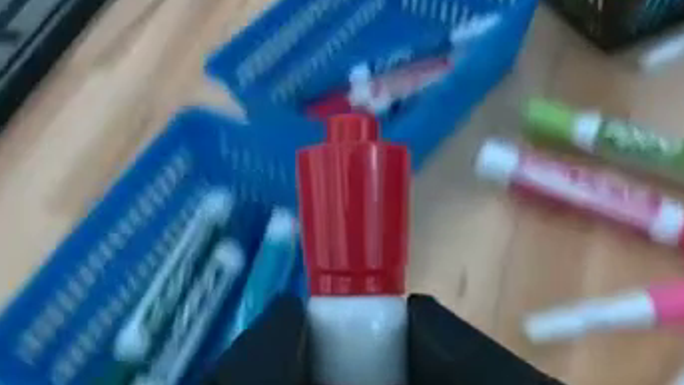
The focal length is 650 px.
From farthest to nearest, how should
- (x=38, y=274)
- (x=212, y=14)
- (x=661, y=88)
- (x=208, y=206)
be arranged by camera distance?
(x=212, y=14)
(x=661, y=88)
(x=208, y=206)
(x=38, y=274)

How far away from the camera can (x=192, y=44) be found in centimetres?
43.2

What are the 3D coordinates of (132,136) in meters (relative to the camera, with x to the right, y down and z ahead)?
(-0.128, -0.034, 0.387)

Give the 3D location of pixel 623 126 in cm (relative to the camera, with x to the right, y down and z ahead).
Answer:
(13.2, -3.1, 31.5)

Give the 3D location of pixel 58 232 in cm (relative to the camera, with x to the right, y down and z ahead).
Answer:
(-15.7, 2.2, 34.8)

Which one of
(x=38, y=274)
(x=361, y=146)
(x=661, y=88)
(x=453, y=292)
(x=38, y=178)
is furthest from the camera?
(x=38, y=178)

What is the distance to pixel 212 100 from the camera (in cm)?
39.5

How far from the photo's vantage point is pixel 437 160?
340 millimetres

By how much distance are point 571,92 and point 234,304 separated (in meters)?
0.210

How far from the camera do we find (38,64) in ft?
1.423

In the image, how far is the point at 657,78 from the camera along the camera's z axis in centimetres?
35.3

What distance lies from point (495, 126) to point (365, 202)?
0.269m

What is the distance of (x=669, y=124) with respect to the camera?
33.3 cm

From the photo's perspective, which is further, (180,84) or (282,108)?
(180,84)

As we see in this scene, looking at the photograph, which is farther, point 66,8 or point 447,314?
point 66,8

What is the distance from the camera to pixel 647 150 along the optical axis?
30.9cm

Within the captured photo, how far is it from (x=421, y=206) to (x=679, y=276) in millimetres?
116

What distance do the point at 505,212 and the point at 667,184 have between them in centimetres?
7.5

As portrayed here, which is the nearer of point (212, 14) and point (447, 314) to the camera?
point (447, 314)

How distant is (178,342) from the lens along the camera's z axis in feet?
0.905

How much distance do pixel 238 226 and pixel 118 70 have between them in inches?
7.12

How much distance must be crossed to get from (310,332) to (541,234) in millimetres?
232

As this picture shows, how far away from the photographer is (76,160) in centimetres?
38.1
